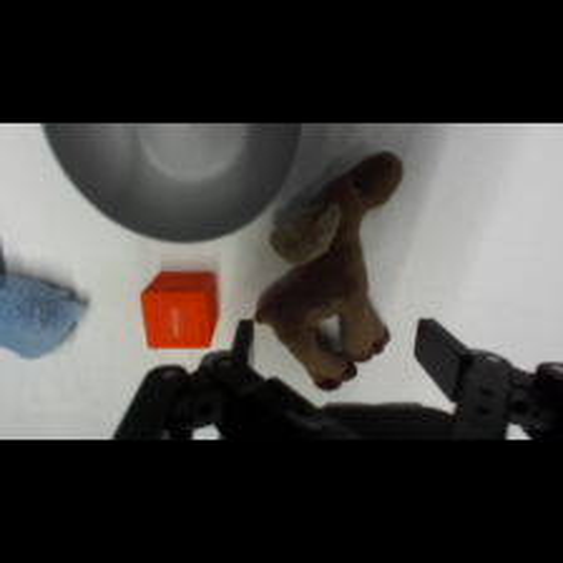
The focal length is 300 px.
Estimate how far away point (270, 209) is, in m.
0.283
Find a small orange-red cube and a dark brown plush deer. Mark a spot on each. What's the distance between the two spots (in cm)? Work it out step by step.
Small orange-red cube: pixel (179, 307), depth: about 26.5 cm
Dark brown plush deer: pixel (330, 282), depth: about 25.5 cm
Offset across the image: about 13.1 cm
Depth offset = 26.5 - 25.5 = 1.0 cm
Distance = sqrt(offset across the image^2 + depth offset^2) = sqrt(13.1^2 + 1.0^2) = 13.1 cm
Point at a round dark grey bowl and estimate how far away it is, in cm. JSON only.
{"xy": [177, 177], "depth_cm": 26.7}
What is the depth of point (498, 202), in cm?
28.7
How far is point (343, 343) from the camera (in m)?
0.288
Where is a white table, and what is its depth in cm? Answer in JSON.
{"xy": [491, 227], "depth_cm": 29.6}
